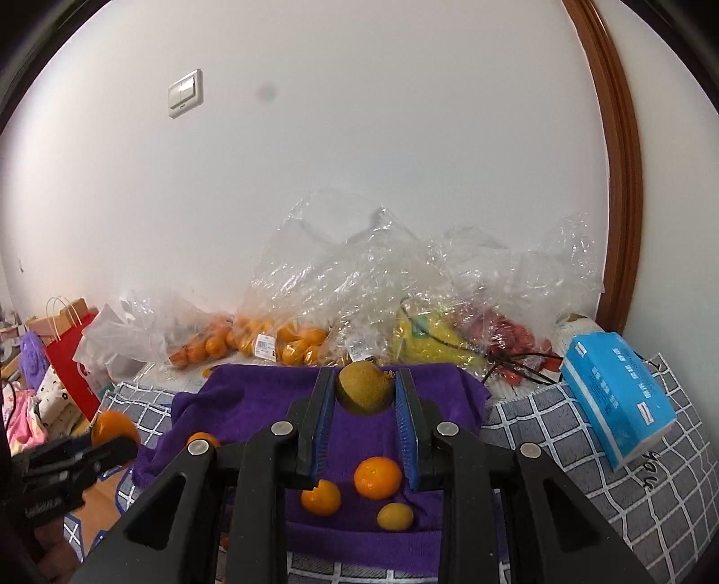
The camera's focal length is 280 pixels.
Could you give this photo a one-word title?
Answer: Fruit
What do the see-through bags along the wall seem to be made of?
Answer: Thin clear plastic
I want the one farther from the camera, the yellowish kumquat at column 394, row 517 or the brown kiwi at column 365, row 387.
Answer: the yellowish kumquat
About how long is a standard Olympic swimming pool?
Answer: 50 metres
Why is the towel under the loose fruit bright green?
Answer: It's purple, not green.
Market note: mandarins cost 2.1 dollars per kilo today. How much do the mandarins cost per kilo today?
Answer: The mandarins cost 2.1 dollars per kilo today.
